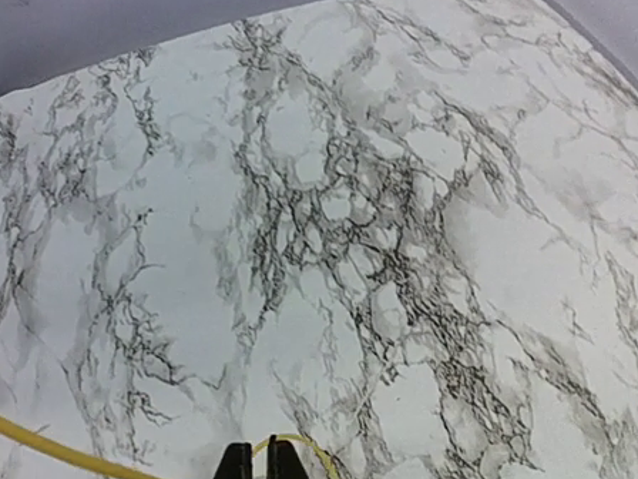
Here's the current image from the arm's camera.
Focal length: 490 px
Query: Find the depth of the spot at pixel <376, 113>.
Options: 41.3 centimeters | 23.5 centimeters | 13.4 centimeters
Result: 41.3 centimeters
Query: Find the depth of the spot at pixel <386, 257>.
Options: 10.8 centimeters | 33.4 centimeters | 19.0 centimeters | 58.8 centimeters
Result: 33.4 centimeters
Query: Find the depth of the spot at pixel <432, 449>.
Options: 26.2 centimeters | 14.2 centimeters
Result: 26.2 centimeters
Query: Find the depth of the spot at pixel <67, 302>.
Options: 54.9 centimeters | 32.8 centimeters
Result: 32.8 centimeters
